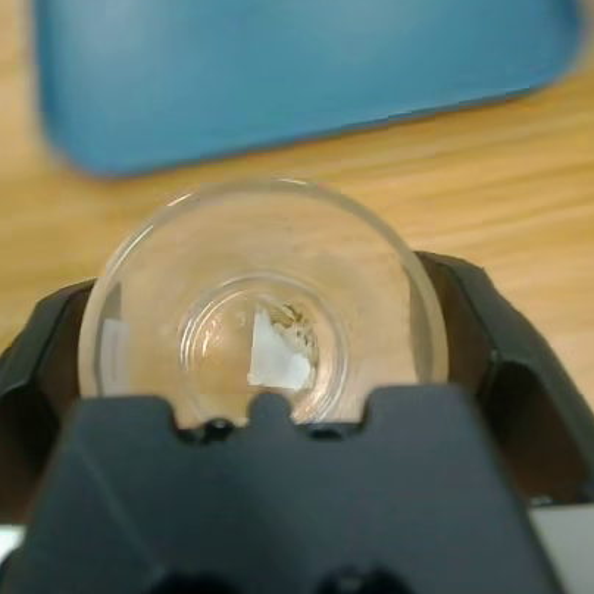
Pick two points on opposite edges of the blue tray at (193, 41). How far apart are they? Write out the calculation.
Physical size ≈ 23.5 cm
Edge pixels: (37, 49), (577, 49)
Size in pixels = 577 − 37 = 540 px
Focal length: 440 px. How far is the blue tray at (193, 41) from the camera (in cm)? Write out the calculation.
Distance from the camera = focal length × physical size ÷ size in pixels = 440 × 23.5 ÷ 540 = 19.1 cm
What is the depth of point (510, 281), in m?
0.176
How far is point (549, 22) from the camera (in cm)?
18.9
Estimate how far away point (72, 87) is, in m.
0.196
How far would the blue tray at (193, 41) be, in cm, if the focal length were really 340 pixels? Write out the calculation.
Distance from the camera = focal length × physical size ÷ size in pixels = 340 × 23.5 ÷ 540 = 14.8 cm
